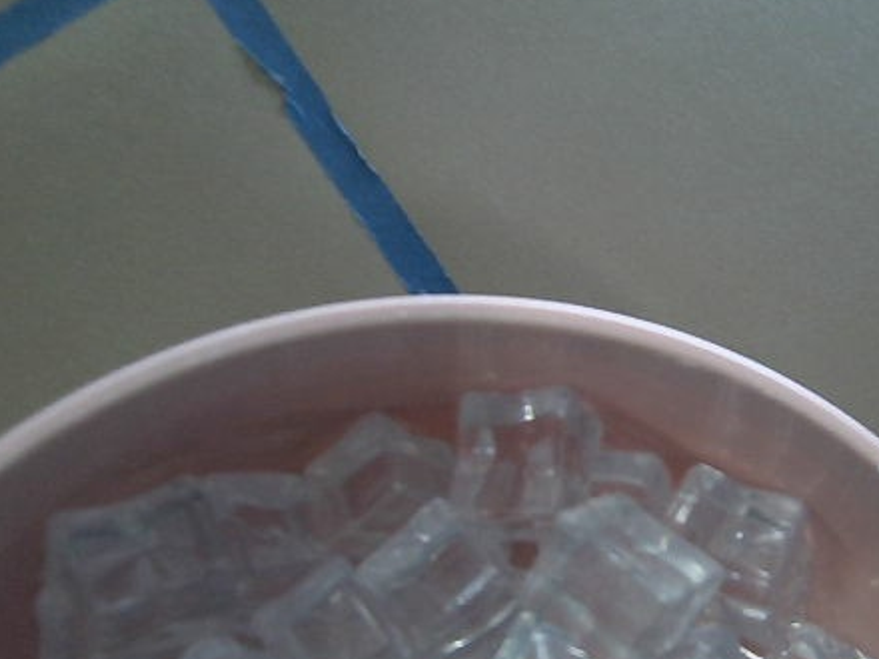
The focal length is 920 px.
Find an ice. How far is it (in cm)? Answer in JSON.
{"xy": [592, 592], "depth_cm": 15.6}
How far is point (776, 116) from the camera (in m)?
0.234
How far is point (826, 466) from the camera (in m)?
0.144
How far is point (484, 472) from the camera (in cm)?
16.9
